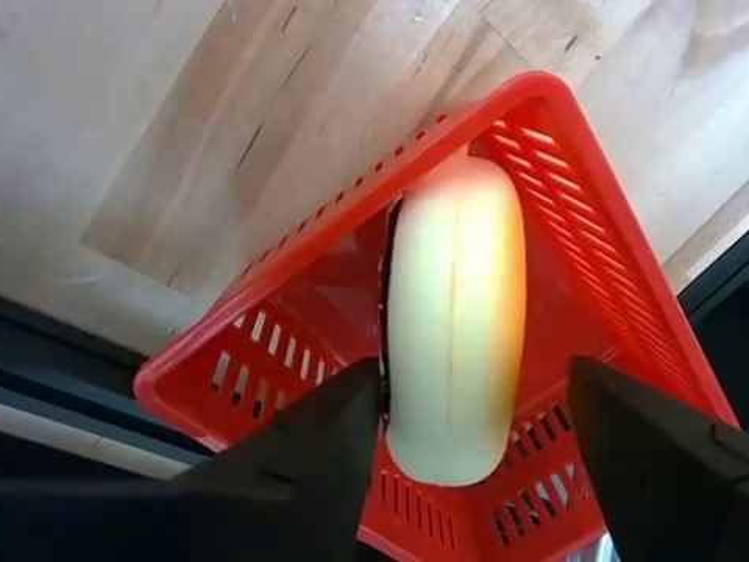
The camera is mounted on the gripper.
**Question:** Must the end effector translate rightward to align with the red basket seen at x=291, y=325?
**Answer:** No

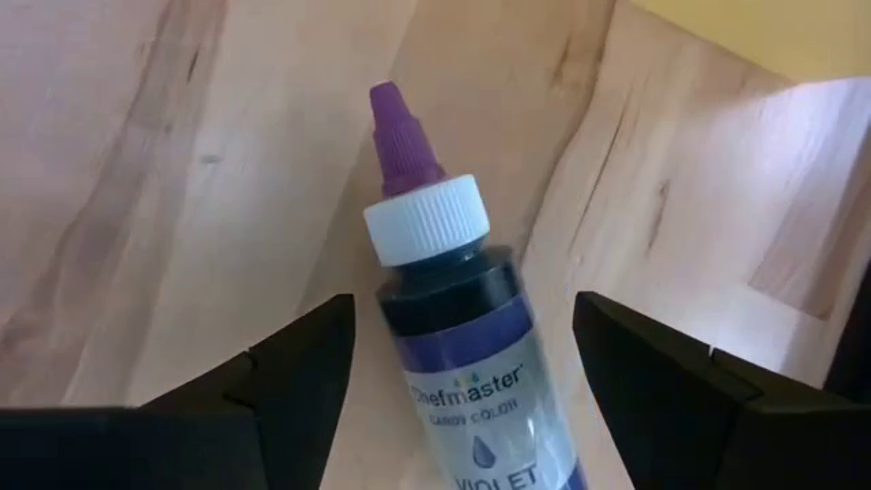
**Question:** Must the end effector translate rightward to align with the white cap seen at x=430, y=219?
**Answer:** No

